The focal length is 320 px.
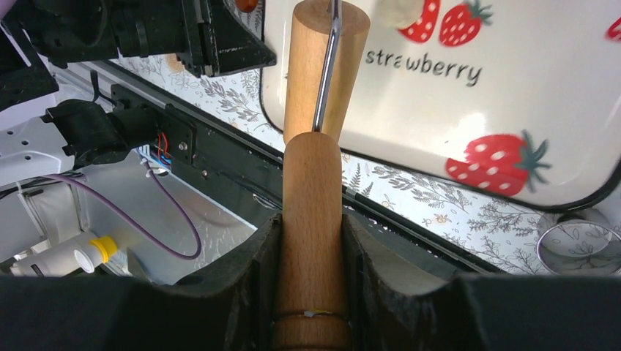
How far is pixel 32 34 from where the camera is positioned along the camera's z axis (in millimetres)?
232

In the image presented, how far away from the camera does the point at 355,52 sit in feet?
0.54

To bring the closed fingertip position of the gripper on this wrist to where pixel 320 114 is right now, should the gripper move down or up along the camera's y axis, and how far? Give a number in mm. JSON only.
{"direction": "up", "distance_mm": 52}

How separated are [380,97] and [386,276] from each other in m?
0.29

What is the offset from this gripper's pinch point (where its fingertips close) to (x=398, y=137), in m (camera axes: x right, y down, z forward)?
(0.092, -0.064, 0.192)

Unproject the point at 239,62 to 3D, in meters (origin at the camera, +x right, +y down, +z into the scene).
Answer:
(-0.078, -0.124, 0.334)

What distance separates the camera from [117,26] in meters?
0.26

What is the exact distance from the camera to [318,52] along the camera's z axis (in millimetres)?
156

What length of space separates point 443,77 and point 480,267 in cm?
21.0

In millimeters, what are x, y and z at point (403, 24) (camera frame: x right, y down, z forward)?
(86, -147, 298)

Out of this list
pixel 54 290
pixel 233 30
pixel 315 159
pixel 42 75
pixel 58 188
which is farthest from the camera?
pixel 58 188

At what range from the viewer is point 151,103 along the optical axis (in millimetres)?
512

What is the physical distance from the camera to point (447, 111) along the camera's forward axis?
307mm

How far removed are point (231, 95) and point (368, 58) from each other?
0.657ft

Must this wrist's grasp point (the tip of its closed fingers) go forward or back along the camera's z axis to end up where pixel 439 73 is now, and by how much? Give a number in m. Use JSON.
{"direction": "forward", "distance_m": 0.149}

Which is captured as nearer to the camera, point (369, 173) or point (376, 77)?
point (376, 77)

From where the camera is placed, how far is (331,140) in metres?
0.15

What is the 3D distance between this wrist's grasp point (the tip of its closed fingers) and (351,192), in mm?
251

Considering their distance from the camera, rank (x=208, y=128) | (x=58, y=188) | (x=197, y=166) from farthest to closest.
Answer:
(x=58, y=188), (x=197, y=166), (x=208, y=128)

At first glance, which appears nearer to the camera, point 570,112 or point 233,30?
point 570,112

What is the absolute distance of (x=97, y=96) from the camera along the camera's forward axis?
587 millimetres

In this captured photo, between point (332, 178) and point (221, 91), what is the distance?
35.0cm

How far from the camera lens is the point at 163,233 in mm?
662

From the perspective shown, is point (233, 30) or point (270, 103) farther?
point (270, 103)

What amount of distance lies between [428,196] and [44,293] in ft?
1.16

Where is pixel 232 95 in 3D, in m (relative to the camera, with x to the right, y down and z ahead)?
(-0.111, -0.115, 0.432)
